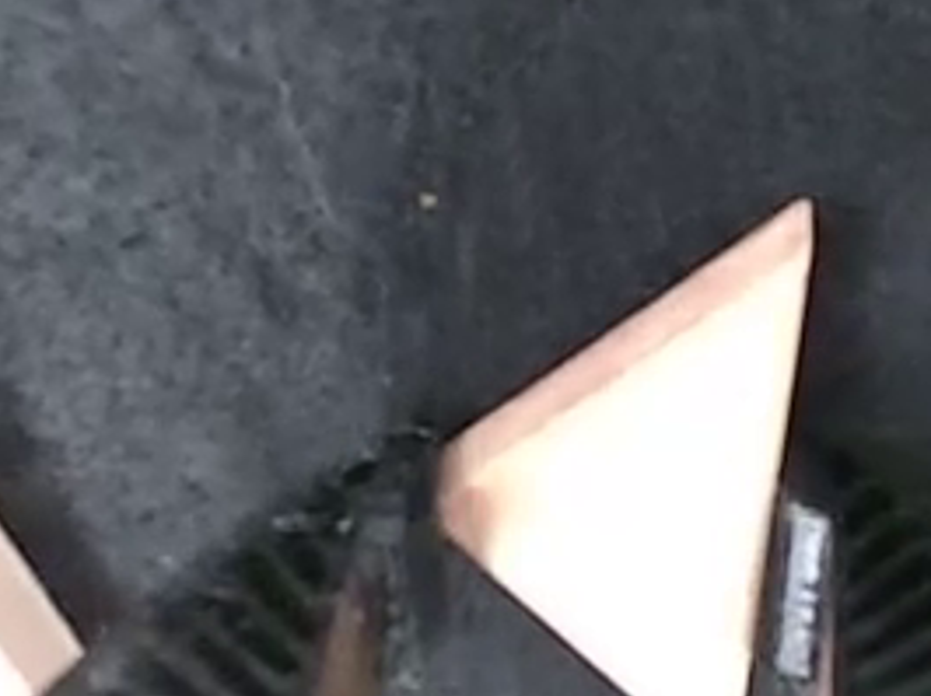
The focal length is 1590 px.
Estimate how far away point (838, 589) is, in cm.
10.8
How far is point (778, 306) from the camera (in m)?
0.106
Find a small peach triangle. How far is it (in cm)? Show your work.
Pixel: (642, 442)
Edges: (454, 442), (779, 491)
Apparent size = √((779 − 454)² + (491 − 442)²) = 329 px
Real size ≈ 2.4 cm
Distance from the camera = focal length × real size / apparent size = 1590 × 2.4 / 329 = 11.6 cm
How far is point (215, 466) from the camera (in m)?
0.120
